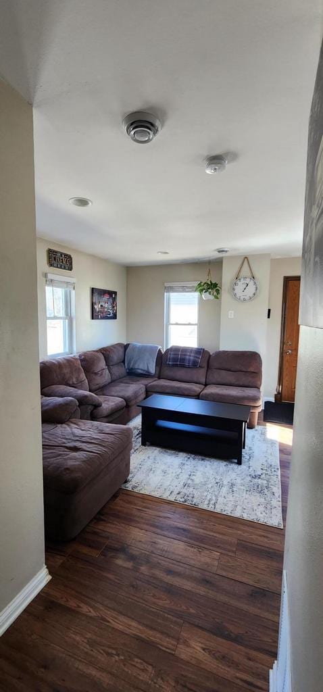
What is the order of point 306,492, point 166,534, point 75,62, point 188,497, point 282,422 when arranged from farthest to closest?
point 282,422
point 188,497
point 166,534
point 75,62
point 306,492

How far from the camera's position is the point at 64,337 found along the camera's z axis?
159 inches

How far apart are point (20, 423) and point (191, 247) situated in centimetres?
322

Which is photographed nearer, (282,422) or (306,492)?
(306,492)

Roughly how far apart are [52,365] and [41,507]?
200 centimetres

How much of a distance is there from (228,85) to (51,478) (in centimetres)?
219

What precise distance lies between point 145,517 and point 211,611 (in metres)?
0.74

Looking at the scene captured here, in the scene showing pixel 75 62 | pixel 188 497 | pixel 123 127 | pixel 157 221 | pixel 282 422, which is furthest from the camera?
pixel 282 422

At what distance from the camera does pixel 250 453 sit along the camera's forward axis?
10.1 ft

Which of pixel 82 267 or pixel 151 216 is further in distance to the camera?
pixel 82 267

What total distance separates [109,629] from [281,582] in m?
0.93

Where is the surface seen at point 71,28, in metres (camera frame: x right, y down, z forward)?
(-0.29, -1.03, 0.93)

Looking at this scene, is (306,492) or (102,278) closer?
(306,492)

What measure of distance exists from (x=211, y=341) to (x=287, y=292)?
1444mm

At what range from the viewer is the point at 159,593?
1495 mm

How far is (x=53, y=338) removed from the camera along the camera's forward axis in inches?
150

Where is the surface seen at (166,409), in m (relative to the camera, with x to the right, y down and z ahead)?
(0.05, 0.66, 3.02)

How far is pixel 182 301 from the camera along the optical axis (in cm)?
515

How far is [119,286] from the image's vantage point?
5.25 m

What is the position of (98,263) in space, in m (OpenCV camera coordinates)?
(-1.01, -1.31, 4.58)

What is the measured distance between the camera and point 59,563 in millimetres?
1680

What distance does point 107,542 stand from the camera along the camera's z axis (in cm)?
183

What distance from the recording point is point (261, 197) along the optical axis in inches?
86.9
